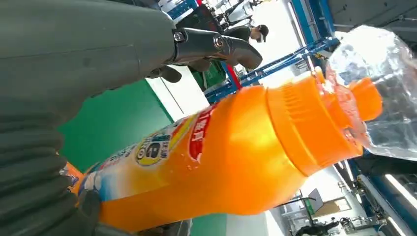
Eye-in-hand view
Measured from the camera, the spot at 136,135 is 24.1 inches away.
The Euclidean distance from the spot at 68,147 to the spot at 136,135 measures 8.4 inches.
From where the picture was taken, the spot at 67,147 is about 16.0 inches away.
